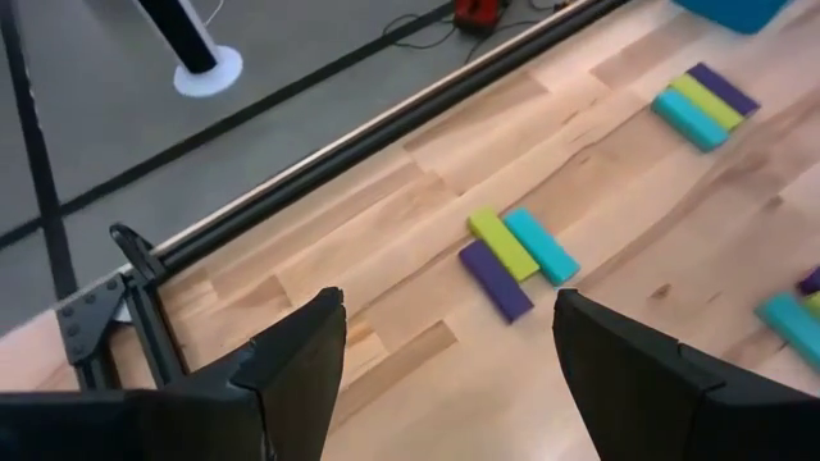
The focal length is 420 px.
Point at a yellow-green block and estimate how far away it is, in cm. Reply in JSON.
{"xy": [488, 228], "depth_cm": 37.6}
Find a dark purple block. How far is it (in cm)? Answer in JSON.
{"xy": [500, 286], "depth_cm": 35.1}
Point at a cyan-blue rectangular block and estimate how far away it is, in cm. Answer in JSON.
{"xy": [559, 266], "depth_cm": 35.3}
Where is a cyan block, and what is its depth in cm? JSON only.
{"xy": [784, 314], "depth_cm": 31.8}
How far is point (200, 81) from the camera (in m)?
1.751
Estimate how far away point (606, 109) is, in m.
0.440
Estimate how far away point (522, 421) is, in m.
0.316
